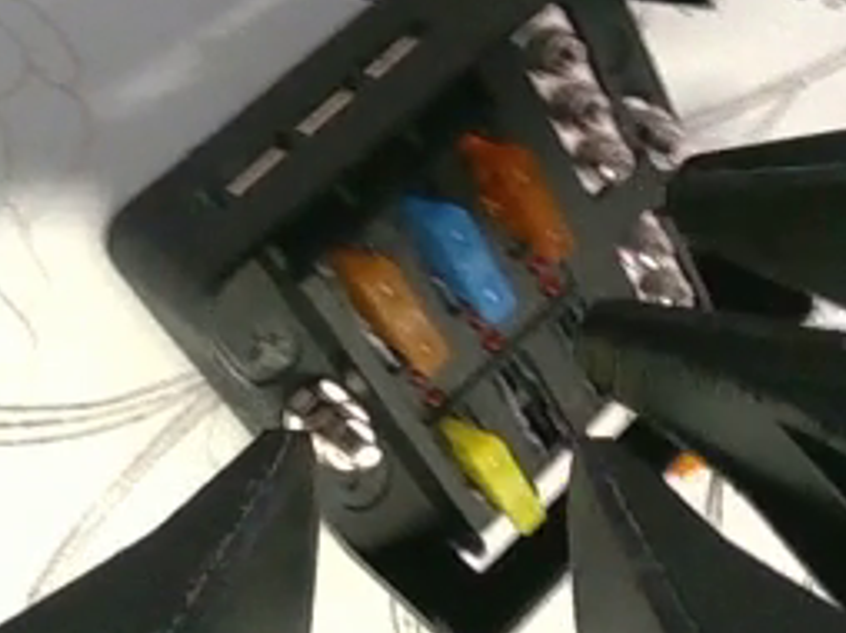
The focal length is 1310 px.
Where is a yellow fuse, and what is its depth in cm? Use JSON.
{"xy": [487, 461], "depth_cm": 19.3}
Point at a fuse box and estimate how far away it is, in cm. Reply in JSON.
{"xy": [374, 261], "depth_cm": 17.3}
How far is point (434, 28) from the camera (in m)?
0.179
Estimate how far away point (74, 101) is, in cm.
17.3
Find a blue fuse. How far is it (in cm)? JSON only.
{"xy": [447, 238], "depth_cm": 17.6}
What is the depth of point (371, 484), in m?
0.197
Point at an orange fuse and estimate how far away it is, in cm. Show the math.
Position in the image: (514, 198)
Opposite edges: (490, 142), (544, 257)
Apparent size = sqrt((544 - 490)**2 + (257 - 142)**2) = 127 px
Physical size ~ 1.9 cm
Depth = focal length * physical size / apparent size = 1310 * 1.9 / 127 = 19.6 cm
